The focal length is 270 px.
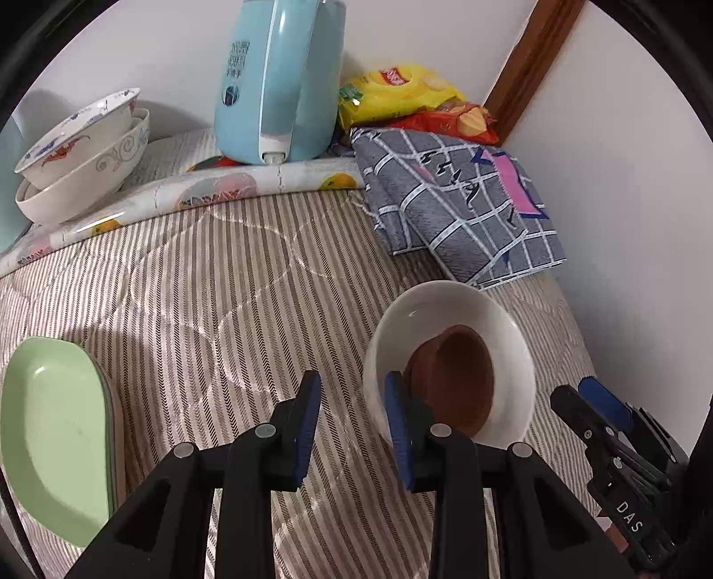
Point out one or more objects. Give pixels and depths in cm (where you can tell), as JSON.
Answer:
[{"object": "folded grey checked cloth", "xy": [459, 205]}, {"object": "fruit-print mat", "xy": [214, 192], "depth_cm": 21.5}, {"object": "green plate", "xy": [49, 428]}, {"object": "light blue kettle", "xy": [276, 80], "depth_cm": 14.1}, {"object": "small brown bowl", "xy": [464, 379]}, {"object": "white bowl", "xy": [464, 307], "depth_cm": 18.3}]

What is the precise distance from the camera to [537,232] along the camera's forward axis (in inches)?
11.52

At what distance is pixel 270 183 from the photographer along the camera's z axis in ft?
0.763

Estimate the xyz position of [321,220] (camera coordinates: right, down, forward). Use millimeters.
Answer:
(-29, -85, 252)

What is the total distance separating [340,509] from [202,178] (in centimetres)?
29.6

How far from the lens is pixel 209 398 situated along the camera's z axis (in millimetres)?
160

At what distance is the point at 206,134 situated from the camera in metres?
0.287

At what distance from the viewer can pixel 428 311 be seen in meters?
0.177

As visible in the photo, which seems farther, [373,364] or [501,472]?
[373,364]

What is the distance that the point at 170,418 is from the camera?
0.477ft

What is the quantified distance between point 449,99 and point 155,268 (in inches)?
15.66

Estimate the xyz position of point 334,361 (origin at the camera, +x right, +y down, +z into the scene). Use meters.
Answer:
(-0.012, 0.037, 0.194)

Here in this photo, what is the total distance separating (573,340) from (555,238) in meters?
0.142

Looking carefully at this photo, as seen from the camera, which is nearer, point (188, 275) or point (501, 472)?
point (501, 472)

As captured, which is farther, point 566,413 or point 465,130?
point 465,130

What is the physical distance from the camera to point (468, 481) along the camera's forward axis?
0.054 meters

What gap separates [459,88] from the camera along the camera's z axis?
0.364 metres

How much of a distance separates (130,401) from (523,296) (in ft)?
1.308
